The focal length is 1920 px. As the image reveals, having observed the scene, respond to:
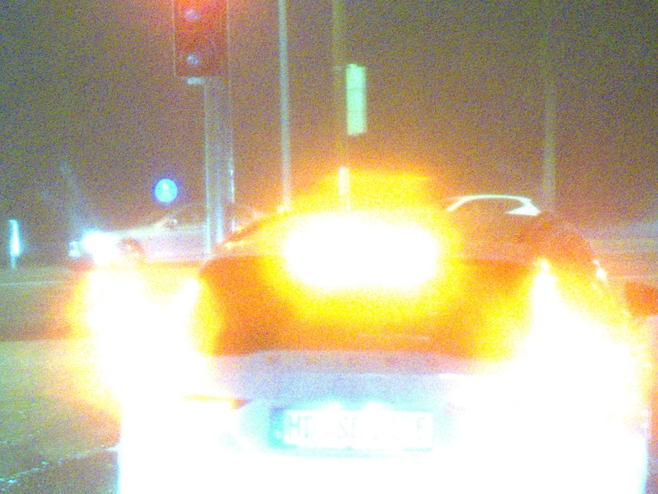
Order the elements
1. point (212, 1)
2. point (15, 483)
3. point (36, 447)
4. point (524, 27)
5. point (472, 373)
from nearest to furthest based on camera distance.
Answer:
point (472, 373) → point (15, 483) → point (36, 447) → point (212, 1) → point (524, 27)

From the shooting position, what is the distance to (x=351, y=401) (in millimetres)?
5964

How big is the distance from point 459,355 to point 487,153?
57.5 meters

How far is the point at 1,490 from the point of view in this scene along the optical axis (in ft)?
32.3

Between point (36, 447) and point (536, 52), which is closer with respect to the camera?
point (36, 447)

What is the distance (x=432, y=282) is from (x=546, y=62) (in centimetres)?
4489

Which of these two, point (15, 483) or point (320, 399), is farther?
point (15, 483)

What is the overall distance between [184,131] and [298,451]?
4555cm

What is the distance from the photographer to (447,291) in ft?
19.7

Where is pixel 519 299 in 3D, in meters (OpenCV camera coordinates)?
(0.61, 0.17, 6.09)

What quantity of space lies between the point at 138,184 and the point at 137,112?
887cm

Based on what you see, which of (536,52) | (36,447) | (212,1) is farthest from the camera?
(536,52)

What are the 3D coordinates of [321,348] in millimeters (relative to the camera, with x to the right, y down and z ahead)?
(-24, 326, 6197)

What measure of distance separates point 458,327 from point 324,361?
0.51 meters

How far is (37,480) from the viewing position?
1020cm

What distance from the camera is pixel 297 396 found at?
19.7 ft

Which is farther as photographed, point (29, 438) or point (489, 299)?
point (29, 438)

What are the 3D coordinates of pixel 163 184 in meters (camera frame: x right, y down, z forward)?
(-4.44, -1.67, 51.50)

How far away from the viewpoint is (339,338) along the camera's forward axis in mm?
6271

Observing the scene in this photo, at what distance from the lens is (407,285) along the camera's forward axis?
601cm

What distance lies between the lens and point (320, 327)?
6.39m

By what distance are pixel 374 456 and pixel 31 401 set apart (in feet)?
23.8

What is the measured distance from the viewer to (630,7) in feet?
166
